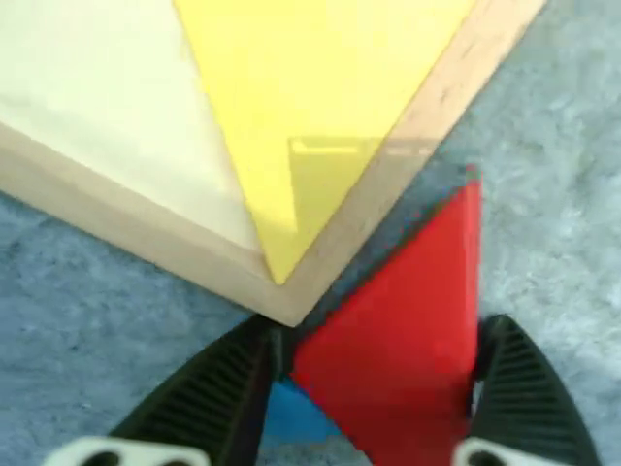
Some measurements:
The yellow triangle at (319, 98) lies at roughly 75 mm from the camera.
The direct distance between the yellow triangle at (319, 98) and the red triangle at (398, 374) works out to 67 mm.
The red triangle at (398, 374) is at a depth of 105 mm.
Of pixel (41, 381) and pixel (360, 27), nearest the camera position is pixel (360, 27).
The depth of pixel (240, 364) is 97 mm.
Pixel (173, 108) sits 78 mm from the camera.
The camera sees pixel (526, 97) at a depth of 78 mm.
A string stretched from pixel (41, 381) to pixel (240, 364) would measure 70 mm.
